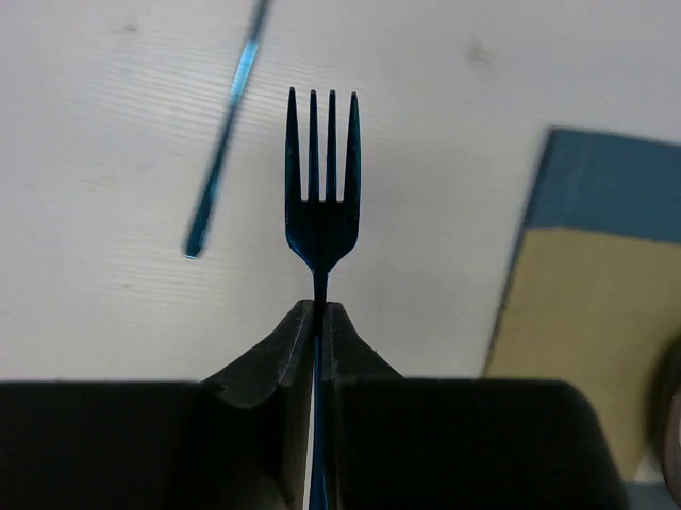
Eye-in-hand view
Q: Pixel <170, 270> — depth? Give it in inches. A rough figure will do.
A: 10 inches
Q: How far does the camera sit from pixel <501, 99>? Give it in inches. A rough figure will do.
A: 9 inches
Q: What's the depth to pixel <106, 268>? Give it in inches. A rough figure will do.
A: 10 inches
